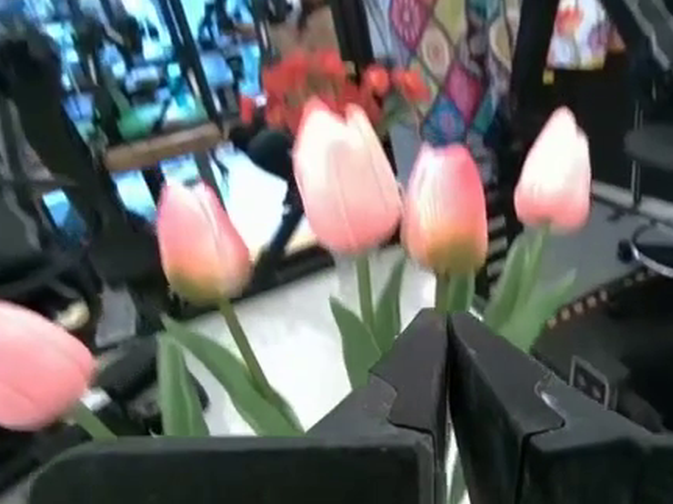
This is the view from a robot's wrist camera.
As the crow flies, pixel 578,119 to the pink blooms at 345,180 is 273.2 cm.
As the crow flies, pixel 475,192 to pixel 38,359 is 14.4 cm.
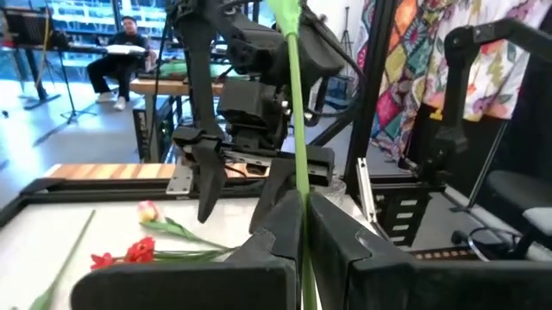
As the crow flies, pixel 270,204 to pixel 274,183 is 2.1 cm.
As the crow flies, pixel 525,193 to pixel 131,42 is 408.0 cm.
